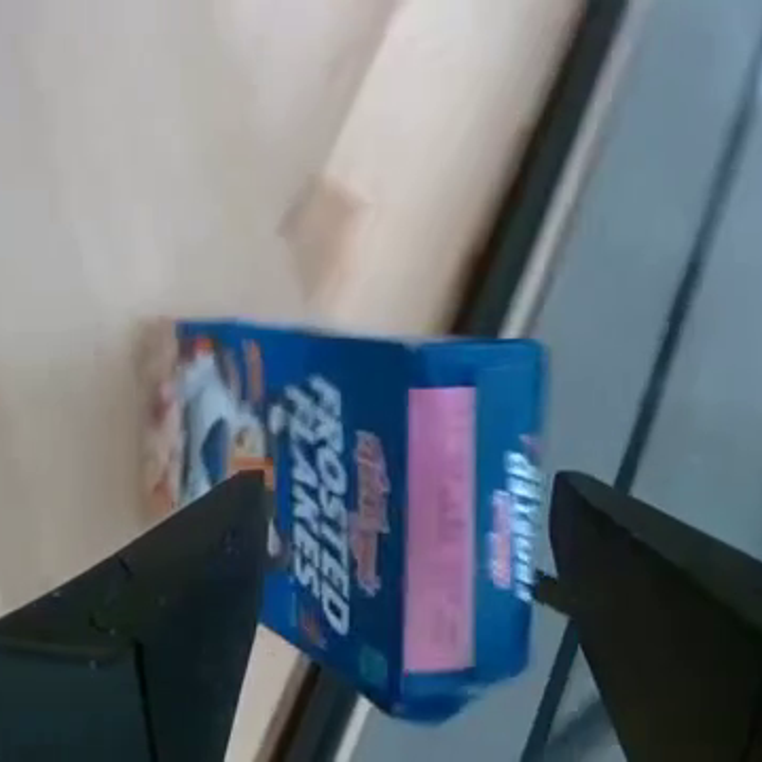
| the blue cereal box at 363,519 vert. offset from the tool axis, wrist cam | Down: 0.4 inches |
| hand lateral shift for the blue cereal box at 363,519 | Left: 0.3 inches |
| the blue cereal box at 363,519 approach depth from fingertips | 0.3 inches |
